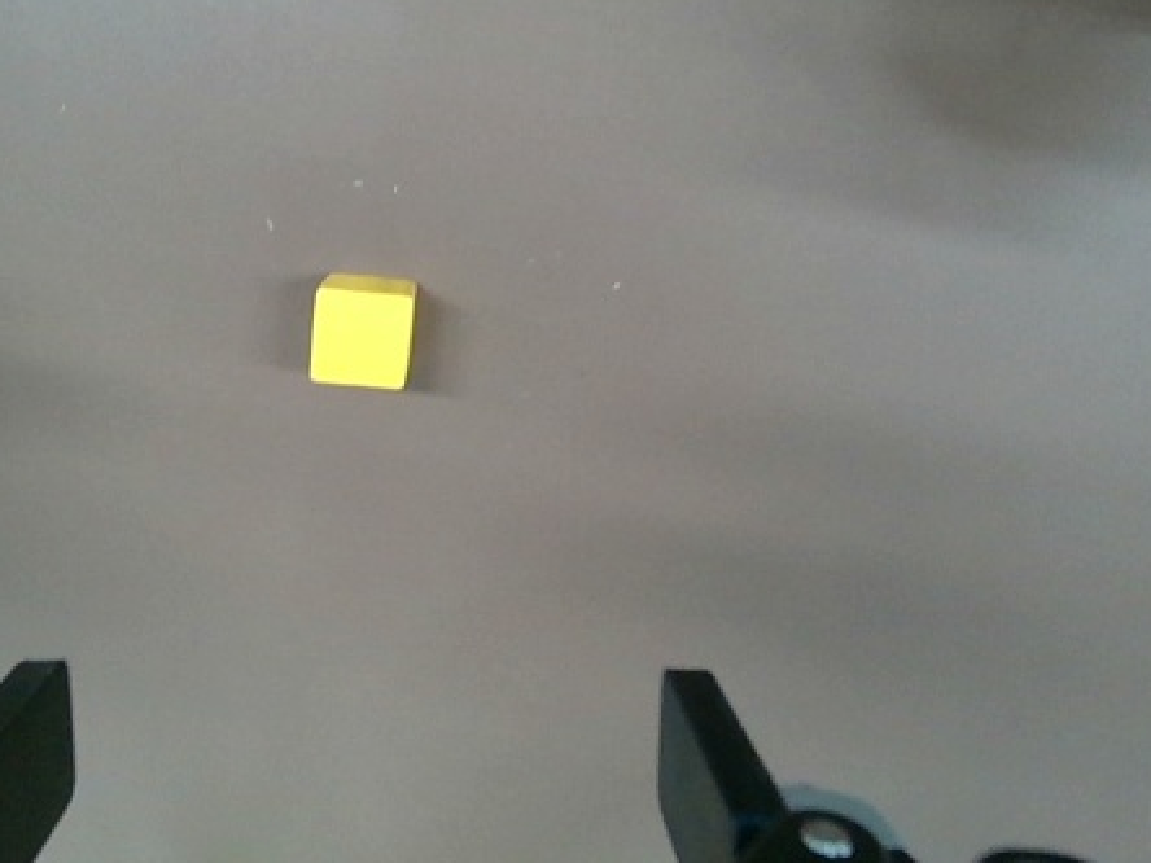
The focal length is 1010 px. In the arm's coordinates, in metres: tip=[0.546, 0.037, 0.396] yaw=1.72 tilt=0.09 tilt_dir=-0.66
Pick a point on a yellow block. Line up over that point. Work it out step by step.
Yellow block: at (364, 312)
Where the gripper would land: (463, 305)
Error right in the image ≈ -0.050 m
Error up in the image ≈ 0.004 m
Image right, in the arm's axes = (cos(yaw), sin(yaw)) = (cos(1.72), sin(1.72)) = (-0.149, 0.989)
Image up, in the arm's axes = (-sin(yaw), cos(yaw)) = (-0.989, -0.149)
Move = error right * image right + error up * image up = -0.050 * (-0.149, 0.989) + 0.004 * (-0.989, -0.149) = (0.003, -0.050) m
Target = tip + move = (0.546, 0.037) + (0.003, -0.050) = (0.549, -0.013) m
Distance to move = sqrt(0.003^2 + (-0.050)^2) = 0.050 m
Lined up already (within 0.02 m)? 0.050 >= 0.02, so no
